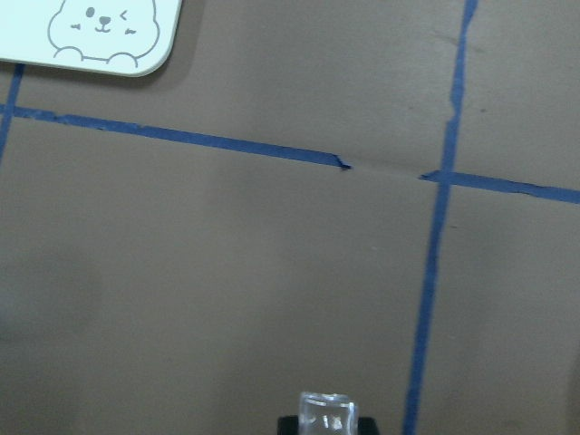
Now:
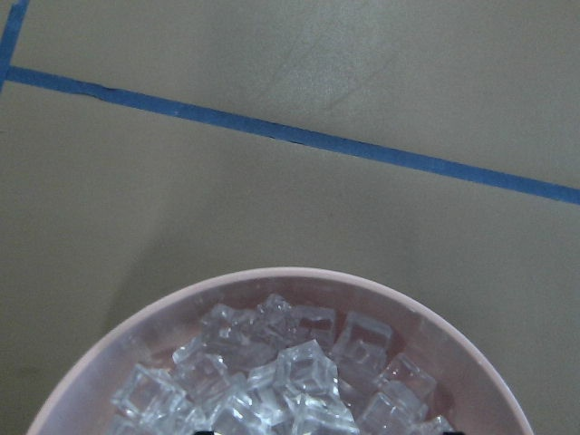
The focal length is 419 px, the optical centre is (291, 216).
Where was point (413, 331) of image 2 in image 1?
out of view
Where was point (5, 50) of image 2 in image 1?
[448, 160]
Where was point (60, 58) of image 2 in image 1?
[494, 163]
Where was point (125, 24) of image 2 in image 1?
[545, 130]
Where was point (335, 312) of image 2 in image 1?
out of view
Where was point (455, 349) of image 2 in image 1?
out of view
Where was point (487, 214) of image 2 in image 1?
out of view
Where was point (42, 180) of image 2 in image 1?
[495, 266]
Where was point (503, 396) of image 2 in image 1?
out of view
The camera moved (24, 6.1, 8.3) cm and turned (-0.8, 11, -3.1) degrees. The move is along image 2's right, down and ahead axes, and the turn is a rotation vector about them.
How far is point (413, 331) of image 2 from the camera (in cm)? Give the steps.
In image 1: out of view, so can't triangulate
Depth by eye ≈ 18.3 cm
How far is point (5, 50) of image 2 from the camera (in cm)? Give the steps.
In image 1: (448, 160)
Lens distortion: small
Corrected for the turn = (448, 160) rotated by (0.8, -11, 3.1) degrees = (364, 163)
Shift in x = 364 - 5 = 359 px
Pixels from centre = 364 - 291 = 73 px
Depth = (focal length · move right - pixels from centre · move ahead) / shift = (419 · 24 - 73 · 8.3) / 359 = (10056 - 605.9) / 359 = 9450.1 / 359 = 26.3 cm
